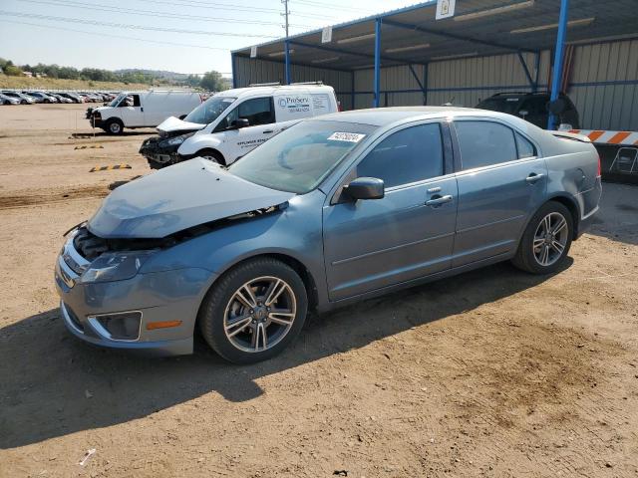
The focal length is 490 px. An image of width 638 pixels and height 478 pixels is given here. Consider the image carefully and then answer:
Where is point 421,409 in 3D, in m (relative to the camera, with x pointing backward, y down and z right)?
(-2.88, 1.01, 0.60)

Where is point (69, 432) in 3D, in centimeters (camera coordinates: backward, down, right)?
(-273, 108, -139)

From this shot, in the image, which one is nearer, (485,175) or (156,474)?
(156,474)

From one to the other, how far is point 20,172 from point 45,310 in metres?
9.31

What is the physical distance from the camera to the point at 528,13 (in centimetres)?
1294

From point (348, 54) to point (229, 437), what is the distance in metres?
20.7

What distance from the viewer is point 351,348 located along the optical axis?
3.61m

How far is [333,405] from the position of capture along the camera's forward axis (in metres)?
2.94

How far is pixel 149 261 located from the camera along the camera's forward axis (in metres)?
2.99

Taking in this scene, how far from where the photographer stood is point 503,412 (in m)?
2.86

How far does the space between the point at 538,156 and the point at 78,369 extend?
426 centimetres

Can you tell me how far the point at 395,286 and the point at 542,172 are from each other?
1894 mm

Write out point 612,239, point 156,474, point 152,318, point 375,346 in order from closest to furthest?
point 156,474 < point 152,318 < point 375,346 < point 612,239

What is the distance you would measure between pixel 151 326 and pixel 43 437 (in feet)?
2.64

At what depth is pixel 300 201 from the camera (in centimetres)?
345

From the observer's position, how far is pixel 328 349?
3600mm

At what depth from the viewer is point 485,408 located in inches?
114

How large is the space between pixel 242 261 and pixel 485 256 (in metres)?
2.31

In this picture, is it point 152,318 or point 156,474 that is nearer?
point 156,474

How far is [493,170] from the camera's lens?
426cm

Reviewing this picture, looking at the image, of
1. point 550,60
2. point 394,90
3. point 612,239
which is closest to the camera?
point 612,239

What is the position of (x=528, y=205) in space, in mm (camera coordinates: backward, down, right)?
(-4457, -305, 1916)
